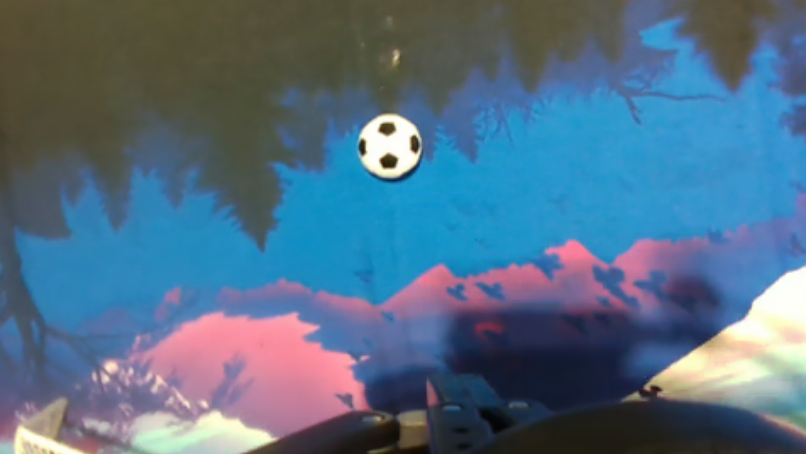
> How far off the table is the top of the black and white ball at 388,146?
Around 1.2in
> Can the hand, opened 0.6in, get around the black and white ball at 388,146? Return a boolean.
False
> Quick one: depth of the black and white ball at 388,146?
Around 16.4in
